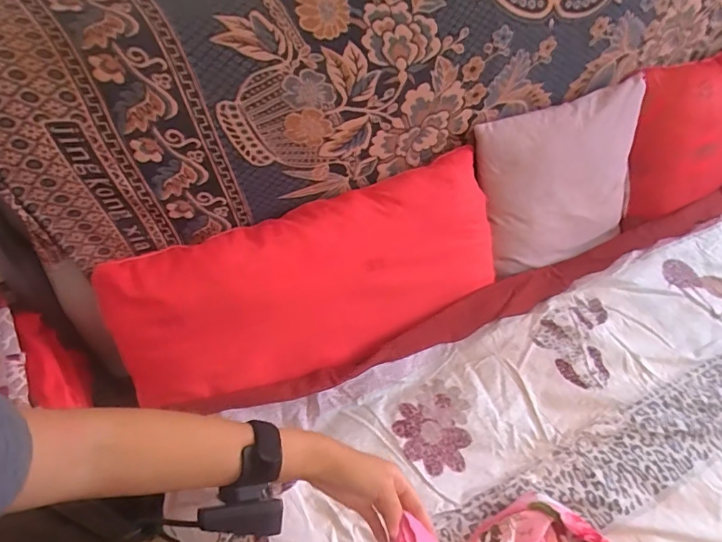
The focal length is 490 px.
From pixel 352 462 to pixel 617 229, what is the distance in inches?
41.17

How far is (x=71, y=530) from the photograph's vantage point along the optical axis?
0.975 m

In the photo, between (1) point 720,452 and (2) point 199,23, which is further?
(1) point 720,452

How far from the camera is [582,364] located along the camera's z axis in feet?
3.083

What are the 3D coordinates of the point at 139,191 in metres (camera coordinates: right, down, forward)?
(-0.318, -0.115, 0.699)

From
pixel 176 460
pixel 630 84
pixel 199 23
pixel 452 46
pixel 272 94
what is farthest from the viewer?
pixel 630 84

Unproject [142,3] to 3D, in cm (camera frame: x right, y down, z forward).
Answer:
(-28.4, -34.7, 63.3)

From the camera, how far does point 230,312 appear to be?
2.424ft

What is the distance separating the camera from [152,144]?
0.672 meters

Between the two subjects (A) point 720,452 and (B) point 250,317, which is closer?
(B) point 250,317

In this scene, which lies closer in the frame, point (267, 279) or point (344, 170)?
point (267, 279)

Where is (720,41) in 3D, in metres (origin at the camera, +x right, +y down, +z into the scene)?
(0.859, -0.547, 1.161)

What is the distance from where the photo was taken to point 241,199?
80.1cm

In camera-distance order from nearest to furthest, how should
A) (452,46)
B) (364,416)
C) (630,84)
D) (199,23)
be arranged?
1. (199,23)
2. (452,46)
3. (364,416)
4. (630,84)

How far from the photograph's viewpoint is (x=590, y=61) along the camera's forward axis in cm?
99.0

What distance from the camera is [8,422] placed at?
0.870ft

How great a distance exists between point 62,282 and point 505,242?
841 millimetres

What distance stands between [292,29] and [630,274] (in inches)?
33.72

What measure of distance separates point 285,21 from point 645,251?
91.7 cm

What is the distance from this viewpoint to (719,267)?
1108mm

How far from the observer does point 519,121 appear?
951 millimetres

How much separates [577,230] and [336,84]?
68.0 centimetres

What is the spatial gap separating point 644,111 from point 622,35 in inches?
7.71
